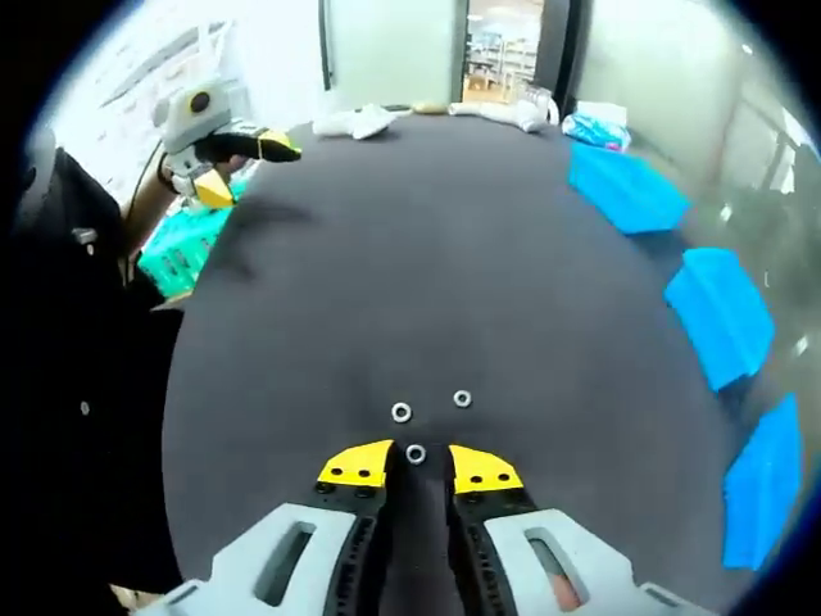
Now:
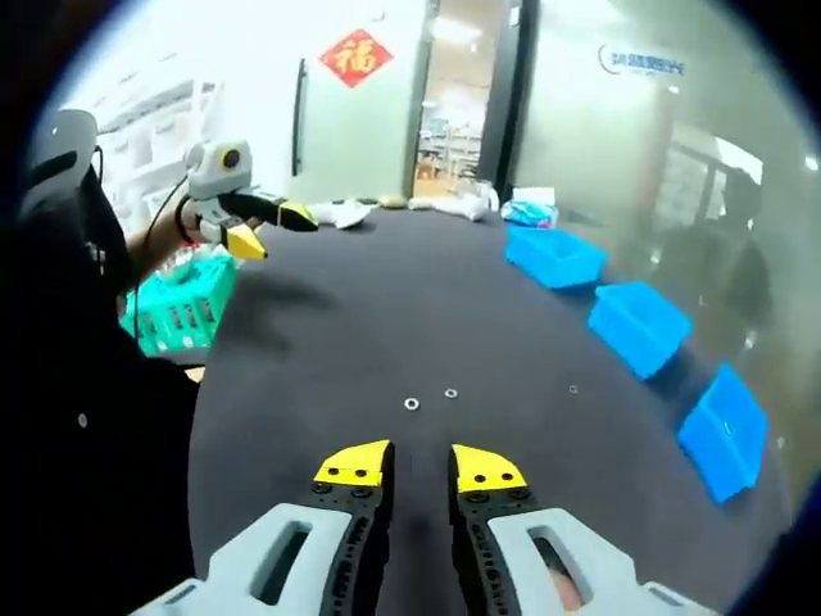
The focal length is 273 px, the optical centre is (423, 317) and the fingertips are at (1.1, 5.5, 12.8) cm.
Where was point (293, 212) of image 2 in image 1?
[274, 142]
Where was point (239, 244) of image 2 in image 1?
[207, 194]
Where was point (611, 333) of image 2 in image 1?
[691, 315]
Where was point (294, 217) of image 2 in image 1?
[275, 148]
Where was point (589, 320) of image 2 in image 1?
[667, 289]
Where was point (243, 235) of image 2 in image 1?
[209, 184]
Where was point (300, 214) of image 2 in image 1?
[282, 144]
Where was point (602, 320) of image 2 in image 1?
[683, 294]
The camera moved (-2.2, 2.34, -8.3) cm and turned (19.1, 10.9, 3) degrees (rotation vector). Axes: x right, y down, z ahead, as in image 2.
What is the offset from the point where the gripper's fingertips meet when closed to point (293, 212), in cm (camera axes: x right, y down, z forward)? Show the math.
Same point in image 1: (274, 142)
Lens distortion: too large to triangulate
Depth: about 26.2 cm
Right of the camera: about -14.5 cm
Down from the camera: about -11.7 cm
From the fingertips = (right, down, depth) - fingertips = (-14.5, -11.7, 26.2) - (1.1, 5.5, 12.8) = (-15.6, -17.2, 13.4) cm
Between the fingers? no
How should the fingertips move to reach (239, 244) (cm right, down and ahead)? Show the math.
Same point in image 1: (207, 194)
Lens distortion: too large to triangulate
Depth: about 20.5 cm
Right of the camera: about -17.2 cm
Down from the camera: about -6.8 cm
From the fingertips = (right, down, depth) - fingertips = (-17.2, -6.8, 20.5) - (1.1, 5.5, 12.8) = (-18.3, -12.3, 7.7) cm
Between the fingers? no
